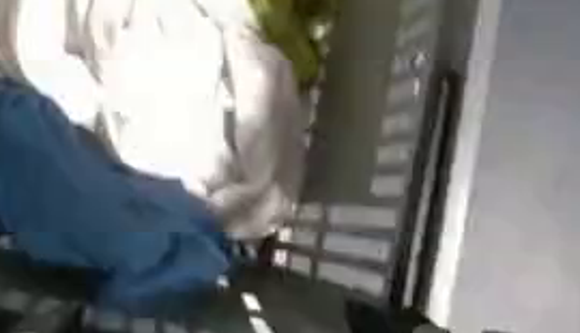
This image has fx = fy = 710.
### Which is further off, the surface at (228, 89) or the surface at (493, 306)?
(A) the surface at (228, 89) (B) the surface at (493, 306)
(B) the surface at (493, 306)

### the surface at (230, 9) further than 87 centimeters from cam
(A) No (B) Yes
(A) No

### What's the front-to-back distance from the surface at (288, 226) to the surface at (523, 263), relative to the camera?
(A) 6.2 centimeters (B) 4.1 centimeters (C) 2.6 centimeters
(A) 6.2 centimeters

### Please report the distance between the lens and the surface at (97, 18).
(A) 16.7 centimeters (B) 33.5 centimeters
(B) 33.5 centimeters

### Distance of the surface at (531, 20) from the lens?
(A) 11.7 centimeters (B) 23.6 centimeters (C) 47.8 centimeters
(C) 47.8 centimeters

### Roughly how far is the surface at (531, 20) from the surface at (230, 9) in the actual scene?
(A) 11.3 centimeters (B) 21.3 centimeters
(B) 21.3 centimeters

